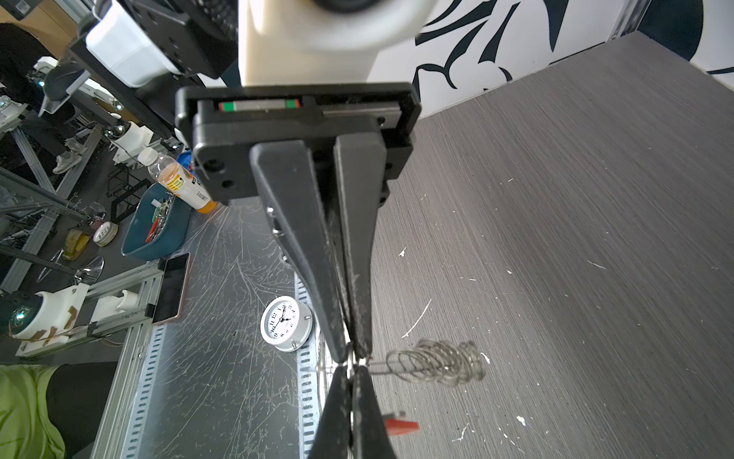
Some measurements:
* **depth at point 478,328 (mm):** 399
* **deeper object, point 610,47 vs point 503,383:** point 610,47
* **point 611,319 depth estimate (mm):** 352
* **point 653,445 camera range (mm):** 292
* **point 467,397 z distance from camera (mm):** 364
